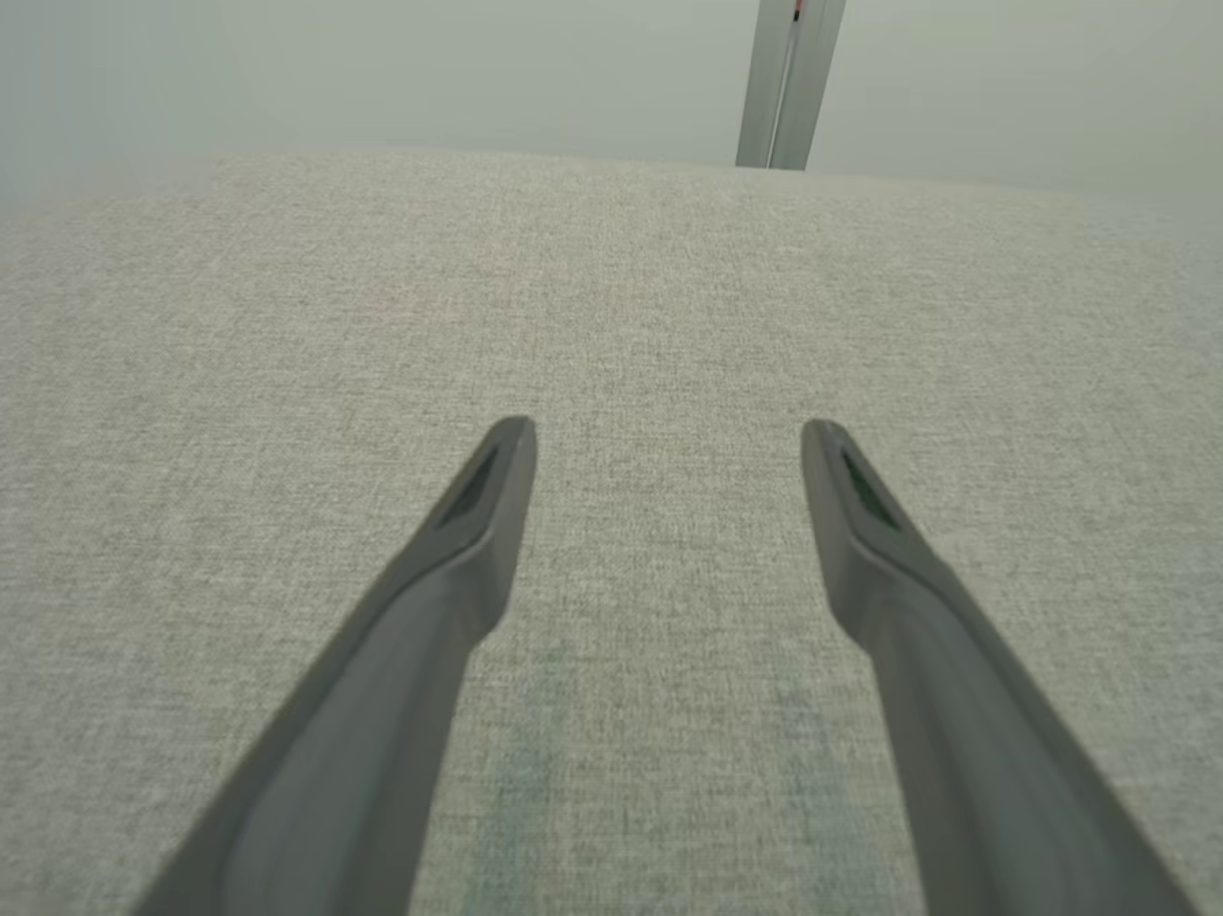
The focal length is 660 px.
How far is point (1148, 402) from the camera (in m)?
0.21
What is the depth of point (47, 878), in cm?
10.5
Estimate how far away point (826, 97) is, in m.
0.62
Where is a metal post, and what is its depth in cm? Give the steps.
Pixel: (794, 51)
Edges: (753, 43), (831, 55)
Size in pixels = √((831 - 753)² + (55 - 43)²) = 79 px
Actual size ≈ 7.2 cm
Distance from the camera = focal length · actual size / size in pixels = 660 · 7.2 / 79 = 60.2 cm
